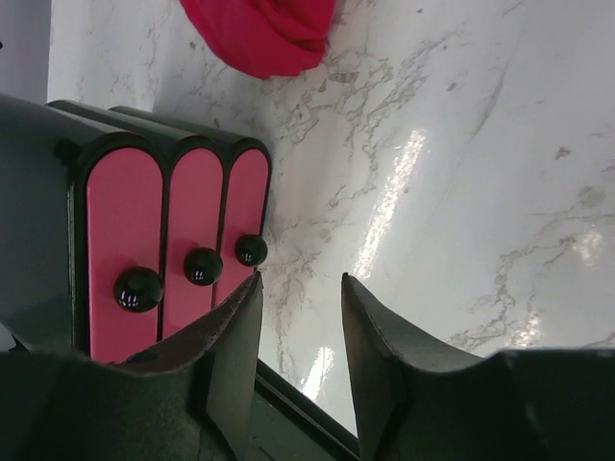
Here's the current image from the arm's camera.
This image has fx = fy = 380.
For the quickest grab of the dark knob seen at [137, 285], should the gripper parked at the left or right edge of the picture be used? Left
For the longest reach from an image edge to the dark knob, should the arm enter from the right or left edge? Right
